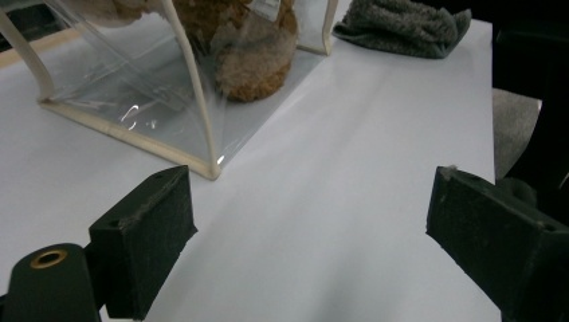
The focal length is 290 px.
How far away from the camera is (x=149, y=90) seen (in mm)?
308

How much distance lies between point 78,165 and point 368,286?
236 mm

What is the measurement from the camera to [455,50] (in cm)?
40.4

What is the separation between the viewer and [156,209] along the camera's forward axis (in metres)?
0.07

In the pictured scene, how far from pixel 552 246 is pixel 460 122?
0.870 ft

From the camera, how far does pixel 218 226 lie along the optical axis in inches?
7.92

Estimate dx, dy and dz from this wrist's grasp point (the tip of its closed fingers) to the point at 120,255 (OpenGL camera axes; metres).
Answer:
(-0.046, -0.013, 0.050)

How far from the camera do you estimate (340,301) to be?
170 mm

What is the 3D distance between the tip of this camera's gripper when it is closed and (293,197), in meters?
0.11

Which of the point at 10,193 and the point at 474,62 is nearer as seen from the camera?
the point at 10,193

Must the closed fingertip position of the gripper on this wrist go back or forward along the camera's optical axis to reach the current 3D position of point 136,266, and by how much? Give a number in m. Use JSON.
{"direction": "back", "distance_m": 0.047}

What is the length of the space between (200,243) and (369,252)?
0.11 meters

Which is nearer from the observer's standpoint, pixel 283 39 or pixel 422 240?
pixel 422 240

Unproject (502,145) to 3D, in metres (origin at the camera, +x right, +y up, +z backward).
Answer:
(0.988, 0.071, -1.310)

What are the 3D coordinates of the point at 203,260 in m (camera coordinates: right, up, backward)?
(-0.051, -0.063, -0.183)

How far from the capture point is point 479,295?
174 mm

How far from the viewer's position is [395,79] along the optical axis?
342 mm

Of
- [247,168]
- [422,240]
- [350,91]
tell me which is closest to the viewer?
[422,240]

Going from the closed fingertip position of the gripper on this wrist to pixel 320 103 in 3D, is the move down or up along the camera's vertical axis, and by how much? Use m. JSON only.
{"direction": "up", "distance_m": 0.067}

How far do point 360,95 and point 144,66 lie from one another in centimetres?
25.2

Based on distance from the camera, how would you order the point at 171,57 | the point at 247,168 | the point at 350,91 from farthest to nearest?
1. the point at 171,57
2. the point at 350,91
3. the point at 247,168

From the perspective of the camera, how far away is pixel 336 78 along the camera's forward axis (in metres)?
0.34

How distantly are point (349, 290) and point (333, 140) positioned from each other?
134 millimetres

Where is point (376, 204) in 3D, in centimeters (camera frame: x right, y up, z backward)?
(6.9, -3.3, -21.9)

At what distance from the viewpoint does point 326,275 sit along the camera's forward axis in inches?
7.09

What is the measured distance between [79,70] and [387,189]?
0.35 meters

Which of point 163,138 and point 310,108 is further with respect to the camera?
point 310,108
